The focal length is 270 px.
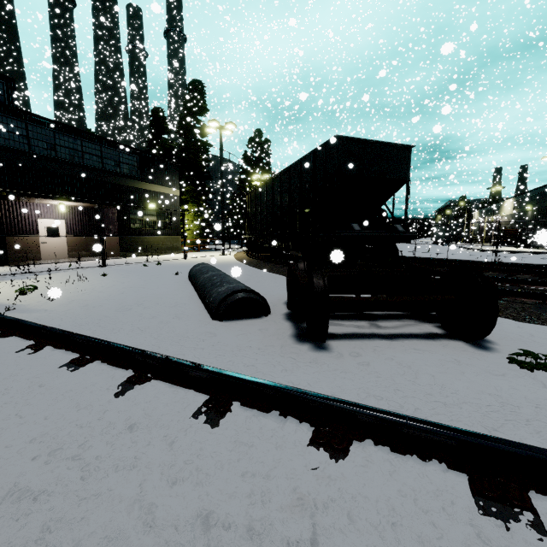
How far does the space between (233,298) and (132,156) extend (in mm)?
19890

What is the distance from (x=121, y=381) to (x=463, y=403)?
2.88 meters

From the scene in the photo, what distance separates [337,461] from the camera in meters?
1.55

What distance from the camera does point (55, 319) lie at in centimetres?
441

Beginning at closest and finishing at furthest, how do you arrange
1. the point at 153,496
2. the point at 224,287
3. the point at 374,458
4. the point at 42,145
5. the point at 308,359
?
the point at 153,496
the point at 374,458
the point at 308,359
the point at 224,287
the point at 42,145

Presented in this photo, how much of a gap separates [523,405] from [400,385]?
0.94 metres

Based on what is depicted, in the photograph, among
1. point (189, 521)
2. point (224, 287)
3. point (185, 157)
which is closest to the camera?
point (189, 521)

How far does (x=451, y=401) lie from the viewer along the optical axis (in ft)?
7.30

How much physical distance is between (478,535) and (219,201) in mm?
43013

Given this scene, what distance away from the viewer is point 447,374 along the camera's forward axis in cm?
278

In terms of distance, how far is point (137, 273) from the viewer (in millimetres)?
10945

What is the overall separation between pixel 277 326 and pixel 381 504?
10.0 ft

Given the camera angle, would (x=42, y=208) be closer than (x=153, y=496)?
No

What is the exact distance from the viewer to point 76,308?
5.43 meters

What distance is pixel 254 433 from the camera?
1.78m

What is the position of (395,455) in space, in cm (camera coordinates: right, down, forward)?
(71, 105, 159)

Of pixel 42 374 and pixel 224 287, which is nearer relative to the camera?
pixel 42 374

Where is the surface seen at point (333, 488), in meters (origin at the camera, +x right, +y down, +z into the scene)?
(0.31, 1.09, 1.39)

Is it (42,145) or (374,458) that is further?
(42,145)

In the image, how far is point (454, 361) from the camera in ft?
10.1

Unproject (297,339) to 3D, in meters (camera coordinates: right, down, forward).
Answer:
(0.33, 0.90, 3.72)

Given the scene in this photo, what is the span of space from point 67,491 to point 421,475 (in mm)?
1830

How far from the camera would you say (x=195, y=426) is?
1829 mm
